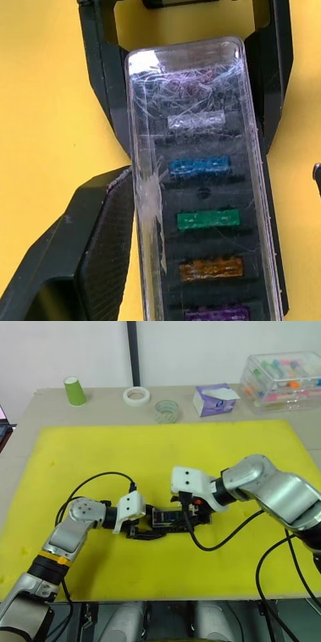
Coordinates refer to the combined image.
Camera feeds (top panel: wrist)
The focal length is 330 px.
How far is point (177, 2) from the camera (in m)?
0.155
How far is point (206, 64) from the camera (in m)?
0.114
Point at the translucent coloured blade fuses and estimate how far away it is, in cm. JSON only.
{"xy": [209, 220], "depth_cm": 10.5}
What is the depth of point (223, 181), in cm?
10.9
